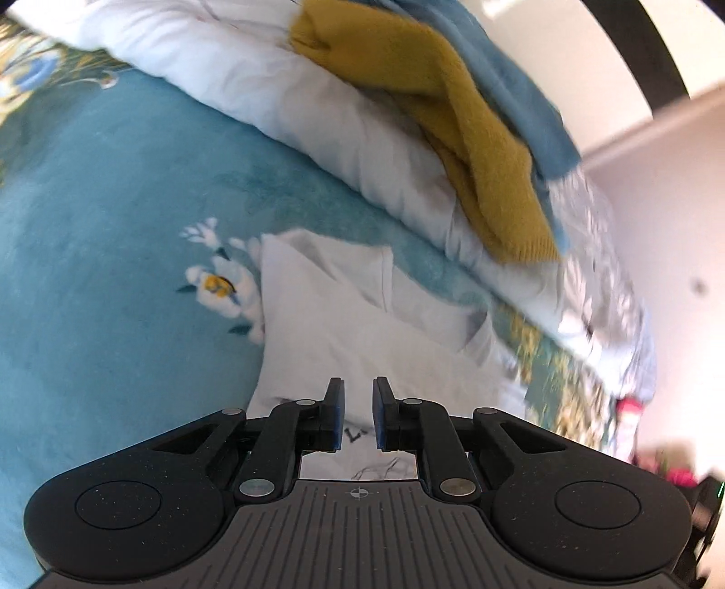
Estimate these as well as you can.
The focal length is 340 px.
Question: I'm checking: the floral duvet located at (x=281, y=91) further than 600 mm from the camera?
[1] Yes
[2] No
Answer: [2]

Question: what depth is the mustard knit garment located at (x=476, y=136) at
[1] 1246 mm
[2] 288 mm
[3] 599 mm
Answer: [2]

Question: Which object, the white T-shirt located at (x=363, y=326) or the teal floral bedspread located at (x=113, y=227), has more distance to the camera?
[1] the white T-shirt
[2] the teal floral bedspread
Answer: [1]

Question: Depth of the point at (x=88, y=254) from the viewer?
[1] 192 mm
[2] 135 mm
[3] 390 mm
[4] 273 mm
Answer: [1]

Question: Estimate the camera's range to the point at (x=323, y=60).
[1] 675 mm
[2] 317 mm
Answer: [2]

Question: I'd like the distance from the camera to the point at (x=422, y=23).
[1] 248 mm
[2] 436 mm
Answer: [1]

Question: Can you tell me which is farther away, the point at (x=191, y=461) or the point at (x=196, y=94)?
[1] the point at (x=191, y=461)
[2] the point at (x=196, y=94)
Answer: [2]

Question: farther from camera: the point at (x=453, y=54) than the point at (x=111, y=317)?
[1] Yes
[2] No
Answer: [1]

